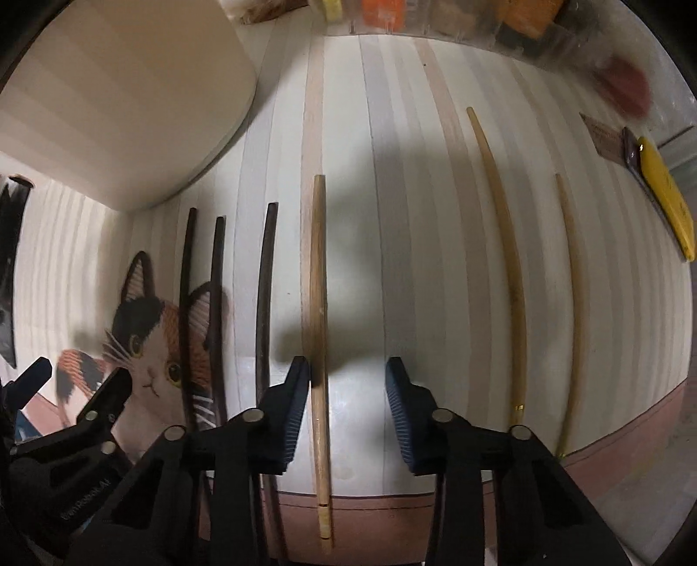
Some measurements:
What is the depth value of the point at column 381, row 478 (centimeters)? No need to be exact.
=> Maybe 14 cm.
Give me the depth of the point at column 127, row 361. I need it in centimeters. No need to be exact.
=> I'd say 15 cm.
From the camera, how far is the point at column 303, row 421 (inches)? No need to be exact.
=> Roughly 6 in.
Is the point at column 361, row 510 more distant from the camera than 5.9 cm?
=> yes
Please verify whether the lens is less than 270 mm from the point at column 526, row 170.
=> yes
